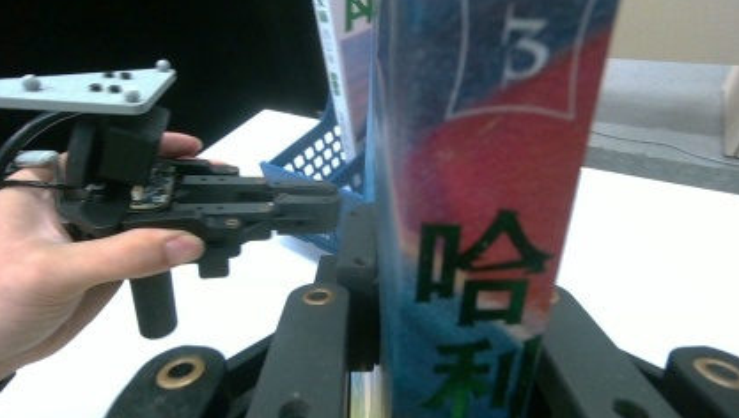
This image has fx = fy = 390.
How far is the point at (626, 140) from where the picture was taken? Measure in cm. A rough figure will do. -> 151 cm.
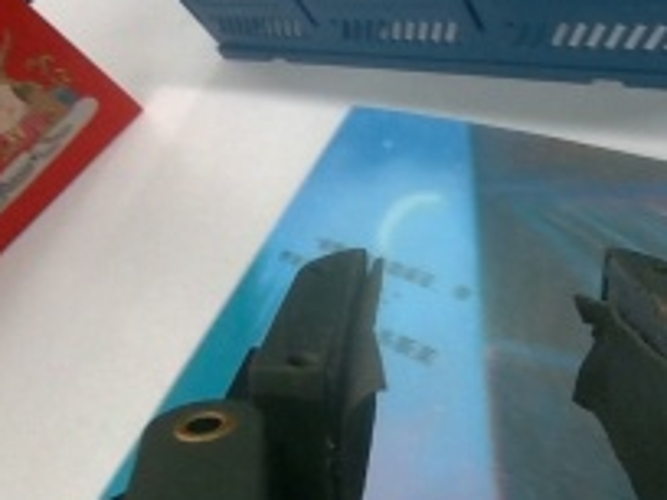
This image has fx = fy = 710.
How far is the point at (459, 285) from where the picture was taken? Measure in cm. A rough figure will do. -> 18 cm.
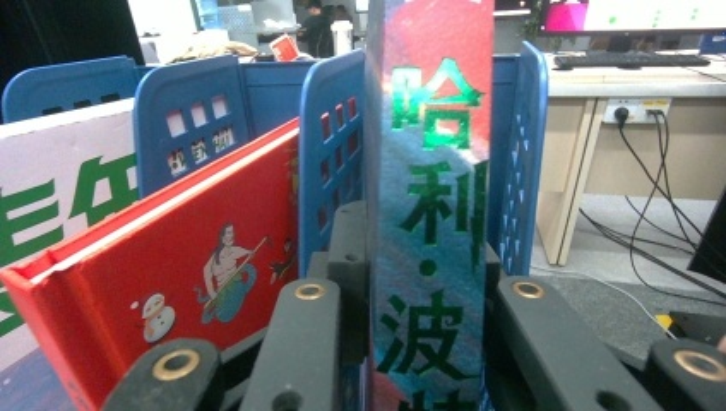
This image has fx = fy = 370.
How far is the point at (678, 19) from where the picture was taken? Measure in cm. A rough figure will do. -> 132 cm.
